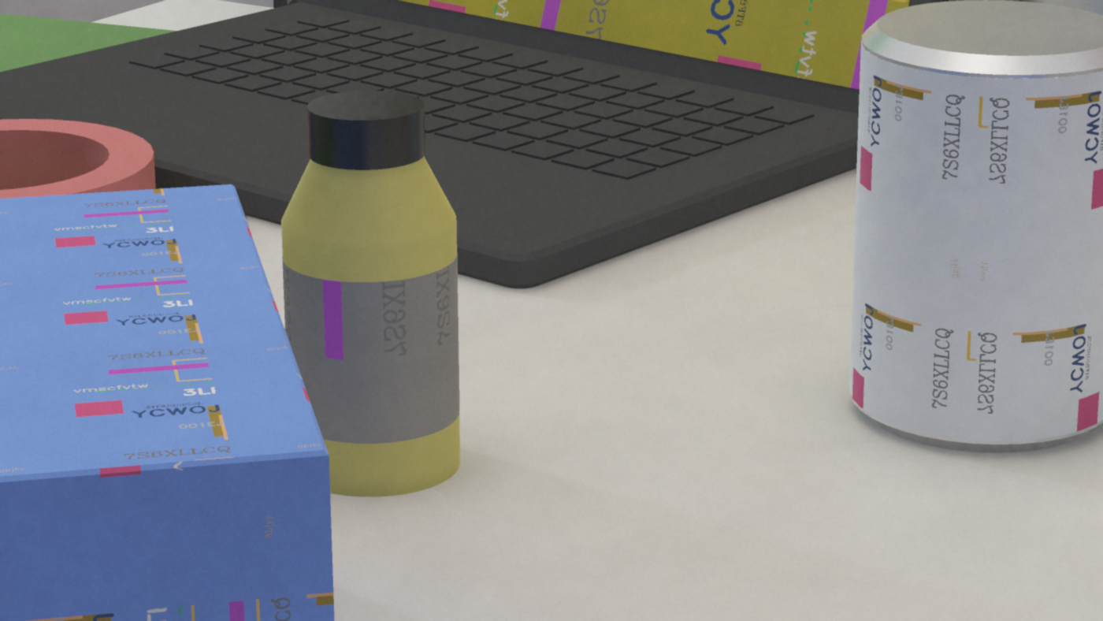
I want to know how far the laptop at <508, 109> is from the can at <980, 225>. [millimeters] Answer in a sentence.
Measured point to point, the laptop at <508, 109> and the can at <980, 225> are 350mm apart.
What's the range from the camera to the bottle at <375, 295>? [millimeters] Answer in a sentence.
The camera sees the bottle at <375, 295> at a depth of 681mm.
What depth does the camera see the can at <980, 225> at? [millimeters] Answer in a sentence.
The picture puts the can at <980, 225> at a depth of 702mm.
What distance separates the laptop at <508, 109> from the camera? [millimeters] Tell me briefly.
From the lens, the laptop at <508, 109> is about 1023mm away.
